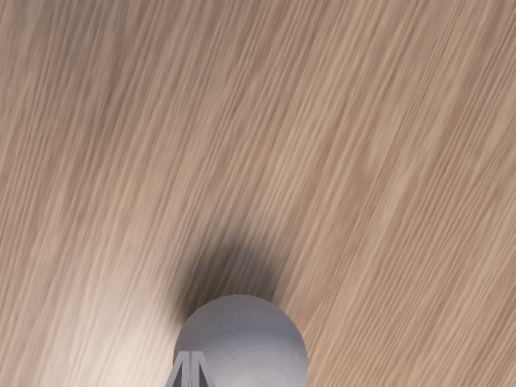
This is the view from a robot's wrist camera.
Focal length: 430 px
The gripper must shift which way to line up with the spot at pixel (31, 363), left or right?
I'd say left.

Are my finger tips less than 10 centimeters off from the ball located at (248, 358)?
yes

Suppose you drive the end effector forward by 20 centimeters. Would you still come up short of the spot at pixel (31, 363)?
no

